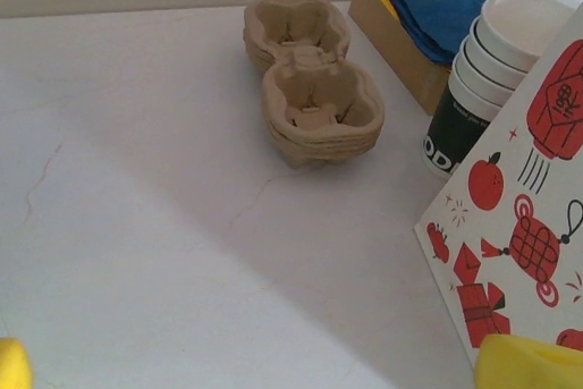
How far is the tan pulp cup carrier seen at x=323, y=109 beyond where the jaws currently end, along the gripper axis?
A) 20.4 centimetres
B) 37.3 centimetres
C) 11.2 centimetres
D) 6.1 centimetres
B
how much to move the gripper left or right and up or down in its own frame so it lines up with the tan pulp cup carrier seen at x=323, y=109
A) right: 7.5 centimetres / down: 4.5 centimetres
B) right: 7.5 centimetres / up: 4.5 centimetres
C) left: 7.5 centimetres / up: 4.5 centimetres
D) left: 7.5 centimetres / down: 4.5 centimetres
A
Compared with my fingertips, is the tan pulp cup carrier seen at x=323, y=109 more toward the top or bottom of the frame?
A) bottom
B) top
B
